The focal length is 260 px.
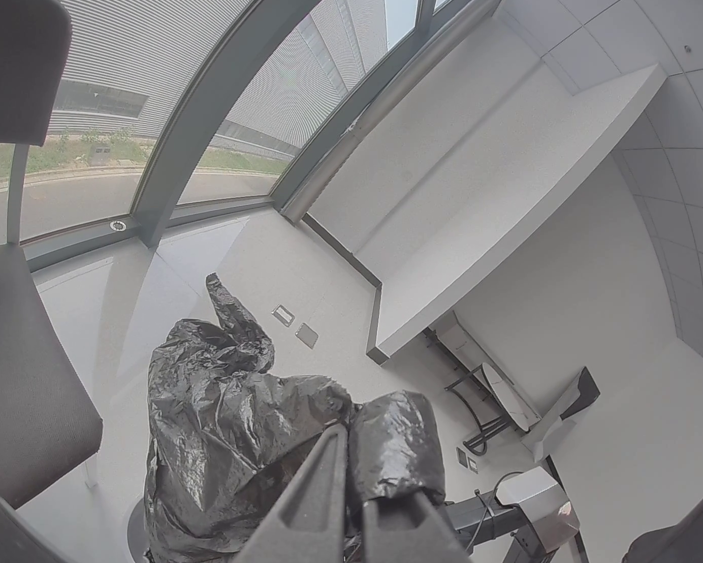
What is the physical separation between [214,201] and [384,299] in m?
1.589

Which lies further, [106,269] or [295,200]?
[295,200]

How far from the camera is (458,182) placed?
2.381m

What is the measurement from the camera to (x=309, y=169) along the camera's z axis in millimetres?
2232

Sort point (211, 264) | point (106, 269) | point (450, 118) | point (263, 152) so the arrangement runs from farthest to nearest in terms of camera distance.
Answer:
point (450, 118) → point (263, 152) → point (211, 264) → point (106, 269)

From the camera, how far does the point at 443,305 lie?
1535 mm

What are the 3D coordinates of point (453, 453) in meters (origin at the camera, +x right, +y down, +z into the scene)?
(0.730, 1.207, 1.572)

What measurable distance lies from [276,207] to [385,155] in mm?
1156

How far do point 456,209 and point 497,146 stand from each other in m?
0.737

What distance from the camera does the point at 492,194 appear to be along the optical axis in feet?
6.397

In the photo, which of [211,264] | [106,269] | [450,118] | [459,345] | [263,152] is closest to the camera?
[106,269]

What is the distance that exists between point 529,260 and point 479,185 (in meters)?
0.905

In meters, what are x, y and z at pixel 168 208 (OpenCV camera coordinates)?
(-0.756, -0.309, 0.933)

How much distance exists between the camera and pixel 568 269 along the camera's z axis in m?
2.318

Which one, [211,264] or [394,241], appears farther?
[394,241]

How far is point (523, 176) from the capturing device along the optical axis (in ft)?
5.422

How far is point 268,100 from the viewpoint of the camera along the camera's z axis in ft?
4.009

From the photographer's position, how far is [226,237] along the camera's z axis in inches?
59.21

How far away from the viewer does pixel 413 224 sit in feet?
8.537

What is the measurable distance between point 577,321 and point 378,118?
9.989 ft

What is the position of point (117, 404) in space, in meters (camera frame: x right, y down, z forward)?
(-0.652, 0.336, 0.528)

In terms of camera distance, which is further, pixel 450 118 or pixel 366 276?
pixel 366 276

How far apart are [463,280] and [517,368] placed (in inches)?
84.22
